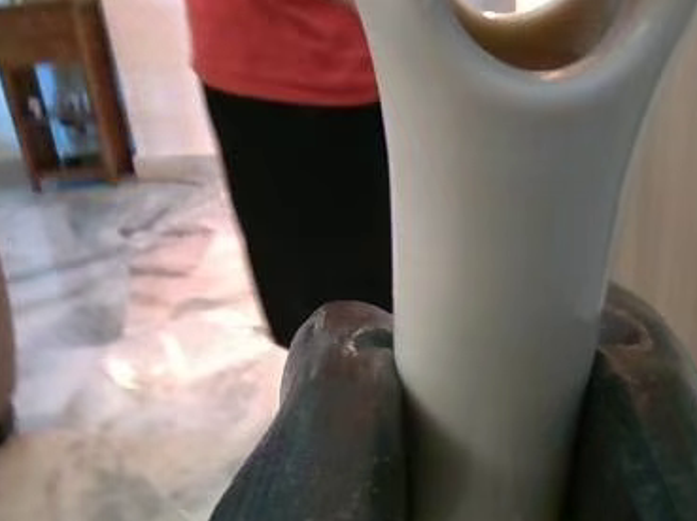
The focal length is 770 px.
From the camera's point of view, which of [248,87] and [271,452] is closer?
[271,452]

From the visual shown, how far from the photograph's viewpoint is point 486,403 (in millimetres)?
73

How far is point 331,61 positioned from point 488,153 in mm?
992

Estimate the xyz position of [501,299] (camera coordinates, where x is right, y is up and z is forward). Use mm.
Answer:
(14, -3, 68)

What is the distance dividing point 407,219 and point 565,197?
1.4 cm

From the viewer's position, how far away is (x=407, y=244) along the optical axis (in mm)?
71

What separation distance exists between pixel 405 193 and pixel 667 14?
1.03 inches

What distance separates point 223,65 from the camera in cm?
104.5

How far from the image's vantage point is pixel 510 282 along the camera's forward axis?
6.7 cm

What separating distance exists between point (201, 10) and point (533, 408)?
1.037m

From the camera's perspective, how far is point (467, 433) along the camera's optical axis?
75mm

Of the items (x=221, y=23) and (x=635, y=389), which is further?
(x=221, y=23)

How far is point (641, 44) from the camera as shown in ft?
0.197

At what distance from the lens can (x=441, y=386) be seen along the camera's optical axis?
7.4cm

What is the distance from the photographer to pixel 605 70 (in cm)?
6.0

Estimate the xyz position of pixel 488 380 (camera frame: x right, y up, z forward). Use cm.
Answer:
(1.3, -1.1, 7.2)

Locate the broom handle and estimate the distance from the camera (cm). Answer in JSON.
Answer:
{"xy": [505, 225], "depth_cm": 6.5}
